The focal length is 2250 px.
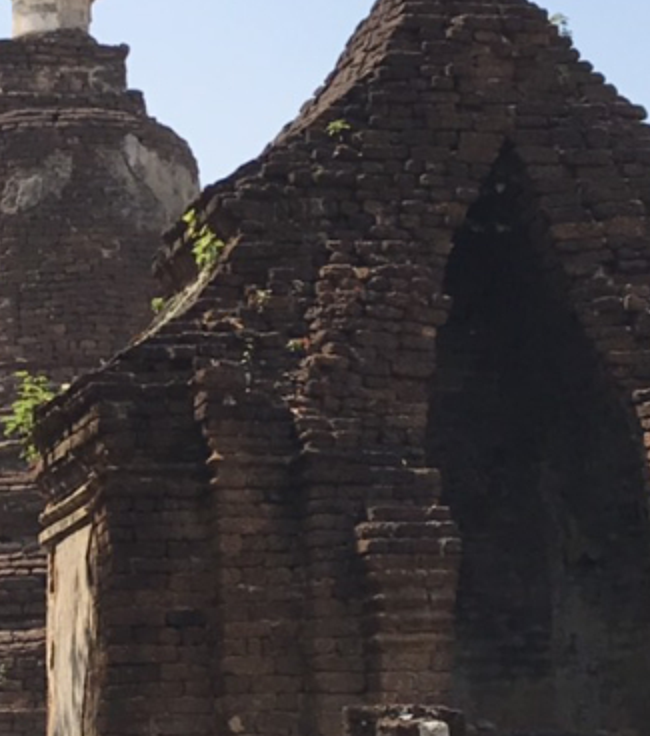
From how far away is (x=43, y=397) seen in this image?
18.7 meters

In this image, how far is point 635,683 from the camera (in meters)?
18.0

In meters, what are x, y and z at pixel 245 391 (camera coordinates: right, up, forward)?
(-0.58, -0.17, 16.19)

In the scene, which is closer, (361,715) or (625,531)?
(361,715)

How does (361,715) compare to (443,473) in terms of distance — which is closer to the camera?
(361,715)

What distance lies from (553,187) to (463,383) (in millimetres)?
2115

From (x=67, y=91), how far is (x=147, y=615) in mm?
10776

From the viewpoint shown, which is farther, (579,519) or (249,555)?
(579,519)

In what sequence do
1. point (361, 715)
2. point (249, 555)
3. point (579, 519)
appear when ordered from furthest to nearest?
point (579, 519)
point (249, 555)
point (361, 715)

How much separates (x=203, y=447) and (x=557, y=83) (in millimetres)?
4470

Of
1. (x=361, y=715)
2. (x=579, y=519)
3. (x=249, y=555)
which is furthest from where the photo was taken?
(x=579, y=519)

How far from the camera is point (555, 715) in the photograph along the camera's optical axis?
18451 mm

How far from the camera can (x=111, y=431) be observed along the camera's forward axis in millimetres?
16028

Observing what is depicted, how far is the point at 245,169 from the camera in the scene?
1771 centimetres

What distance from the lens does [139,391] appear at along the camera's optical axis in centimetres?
1620

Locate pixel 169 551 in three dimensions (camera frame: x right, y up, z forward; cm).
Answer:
(-111, -131, 1599)

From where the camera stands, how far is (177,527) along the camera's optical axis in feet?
52.7

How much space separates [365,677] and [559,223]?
168 inches

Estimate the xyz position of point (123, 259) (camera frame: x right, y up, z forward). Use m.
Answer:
(-2.19, 1.18, 24.41)

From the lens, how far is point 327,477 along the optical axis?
52.7 ft

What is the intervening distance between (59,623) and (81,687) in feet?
3.39

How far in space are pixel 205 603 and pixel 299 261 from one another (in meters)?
2.91

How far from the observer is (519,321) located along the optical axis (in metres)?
19.2
